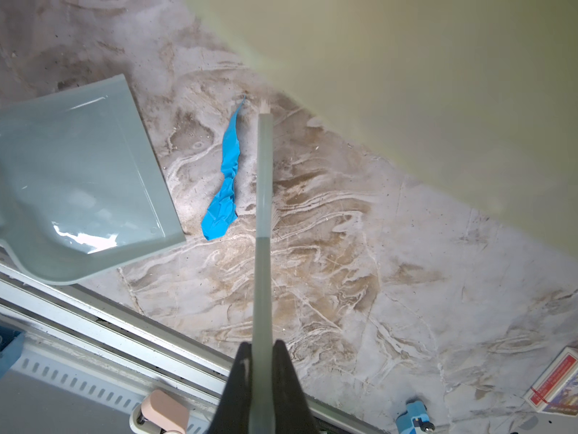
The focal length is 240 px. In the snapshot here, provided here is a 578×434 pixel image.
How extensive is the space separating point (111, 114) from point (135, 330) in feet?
0.674

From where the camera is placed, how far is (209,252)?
8.99 inches

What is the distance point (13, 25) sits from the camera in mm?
146

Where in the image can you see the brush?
(264, 188)

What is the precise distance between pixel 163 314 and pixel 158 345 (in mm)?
46

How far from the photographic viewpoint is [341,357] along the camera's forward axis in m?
0.300

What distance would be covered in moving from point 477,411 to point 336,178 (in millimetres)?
383

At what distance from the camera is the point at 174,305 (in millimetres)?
244

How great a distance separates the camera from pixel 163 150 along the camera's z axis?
0.190m

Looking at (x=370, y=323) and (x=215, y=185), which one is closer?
(x=215, y=185)

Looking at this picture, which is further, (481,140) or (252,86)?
(481,140)

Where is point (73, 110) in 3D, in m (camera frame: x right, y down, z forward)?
(-0.161, -0.074, 0.164)

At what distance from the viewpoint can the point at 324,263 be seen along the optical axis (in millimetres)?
250

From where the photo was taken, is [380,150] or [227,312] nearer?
[380,150]

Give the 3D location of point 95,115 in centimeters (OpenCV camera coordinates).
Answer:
(-14.9, -7.3, 17.0)

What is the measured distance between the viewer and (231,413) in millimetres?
61

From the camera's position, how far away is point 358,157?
21.7 cm

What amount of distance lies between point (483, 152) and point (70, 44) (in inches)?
13.29
